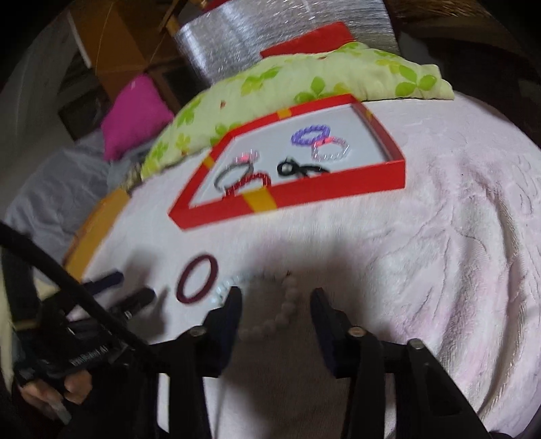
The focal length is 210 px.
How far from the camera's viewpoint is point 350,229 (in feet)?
0.509

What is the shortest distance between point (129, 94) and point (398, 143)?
105.9 centimetres

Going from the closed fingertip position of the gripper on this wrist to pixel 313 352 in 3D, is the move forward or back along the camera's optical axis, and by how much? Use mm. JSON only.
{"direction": "back", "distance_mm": 19}

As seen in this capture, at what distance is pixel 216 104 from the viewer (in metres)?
0.423

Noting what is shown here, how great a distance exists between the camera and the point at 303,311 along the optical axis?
12.9cm

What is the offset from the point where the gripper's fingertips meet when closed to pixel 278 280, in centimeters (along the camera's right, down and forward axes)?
(0.2, -0.4, 2.3)

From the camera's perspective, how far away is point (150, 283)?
0.711 feet

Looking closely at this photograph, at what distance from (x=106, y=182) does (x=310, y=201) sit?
86.6cm

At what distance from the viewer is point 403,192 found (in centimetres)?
15.6

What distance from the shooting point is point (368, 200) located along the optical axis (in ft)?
0.545

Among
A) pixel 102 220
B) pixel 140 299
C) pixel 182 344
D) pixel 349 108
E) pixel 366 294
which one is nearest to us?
pixel 182 344

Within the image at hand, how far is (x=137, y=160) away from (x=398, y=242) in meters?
0.866

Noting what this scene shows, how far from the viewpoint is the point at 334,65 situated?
30.2 centimetres

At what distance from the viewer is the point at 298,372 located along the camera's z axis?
10.5cm

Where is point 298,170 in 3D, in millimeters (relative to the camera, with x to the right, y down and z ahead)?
(28, -74, 221)

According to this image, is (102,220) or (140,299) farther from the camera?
(102,220)

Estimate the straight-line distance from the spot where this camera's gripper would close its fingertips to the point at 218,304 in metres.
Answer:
0.059

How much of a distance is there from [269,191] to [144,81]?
99.9 cm

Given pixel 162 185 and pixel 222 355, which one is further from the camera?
pixel 162 185

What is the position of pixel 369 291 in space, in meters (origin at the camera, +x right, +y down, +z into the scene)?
(0.061, 0.034, 0.119)

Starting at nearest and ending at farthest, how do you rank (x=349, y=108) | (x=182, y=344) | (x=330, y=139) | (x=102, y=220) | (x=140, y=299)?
(x=182, y=344) → (x=140, y=299) → (x=330, y=139) → (x=349, y=108) → (x=102, y=220)

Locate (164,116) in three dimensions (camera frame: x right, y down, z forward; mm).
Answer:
(-458, -508, 675)

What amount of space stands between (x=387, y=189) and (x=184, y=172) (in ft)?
1.378

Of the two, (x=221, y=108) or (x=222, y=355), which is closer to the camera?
(x=222, y=355)

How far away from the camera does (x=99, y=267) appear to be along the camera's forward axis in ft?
1.084

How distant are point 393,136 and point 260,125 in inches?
10.45

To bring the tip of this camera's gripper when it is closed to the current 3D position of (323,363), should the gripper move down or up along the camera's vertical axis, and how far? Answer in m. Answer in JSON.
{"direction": "down", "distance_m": 0.038}
